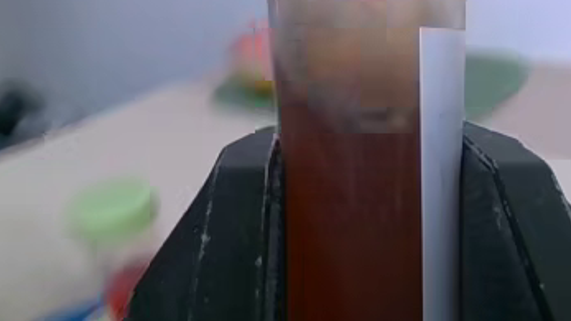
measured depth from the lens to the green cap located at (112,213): 25.6cm
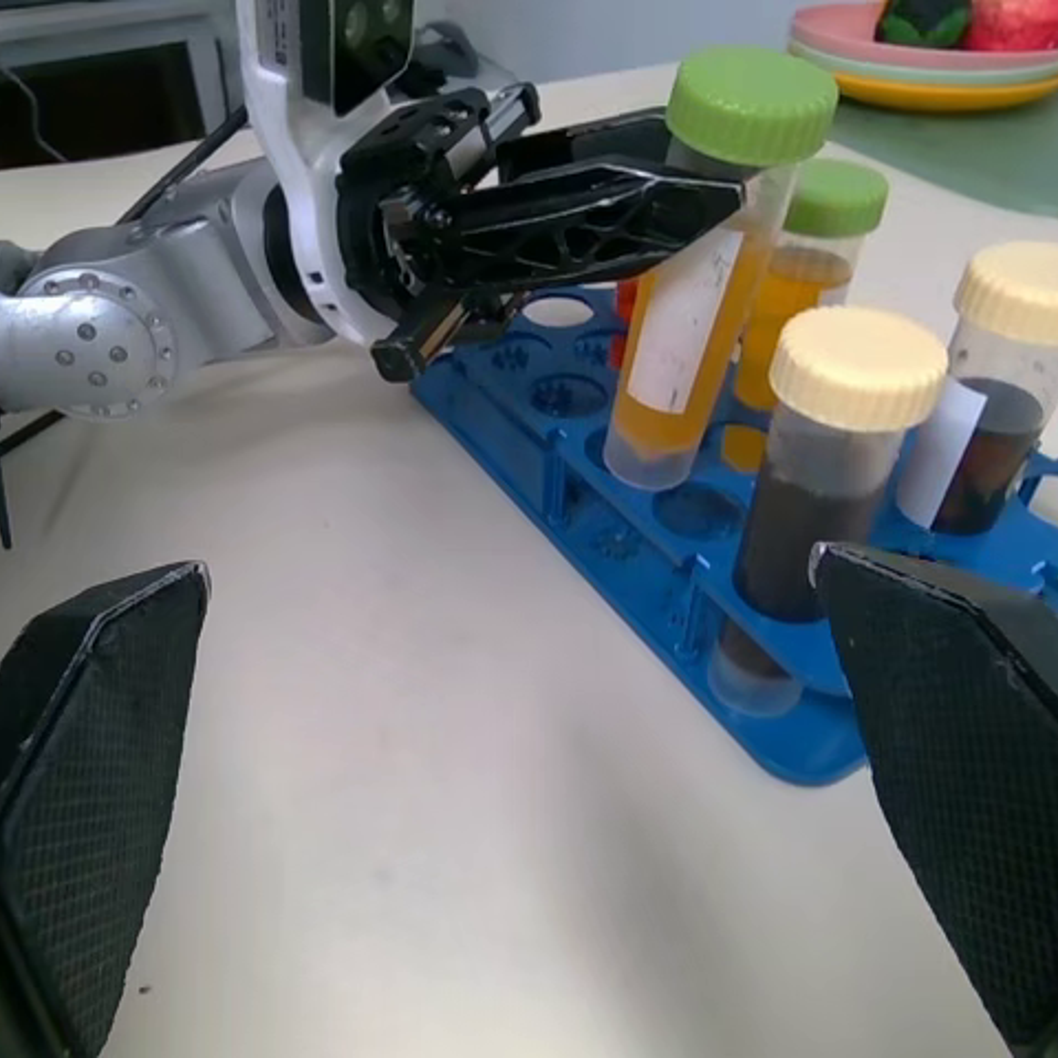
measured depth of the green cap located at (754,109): 19.8cm
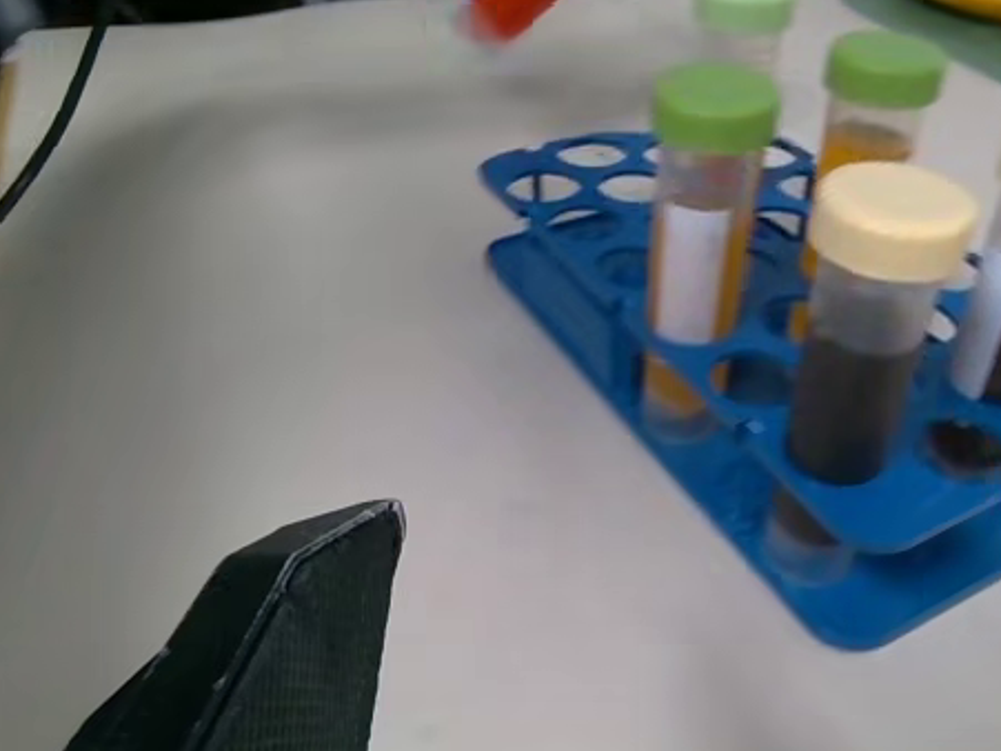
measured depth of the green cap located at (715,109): 22.3cm
